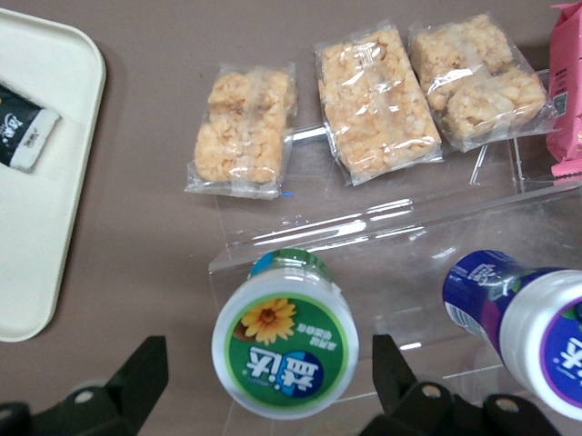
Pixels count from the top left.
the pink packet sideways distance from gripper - Right 19.4 centimetres.
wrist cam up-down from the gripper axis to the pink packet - Up 9.5 centimetres.
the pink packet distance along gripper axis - 9.6 centimetres.
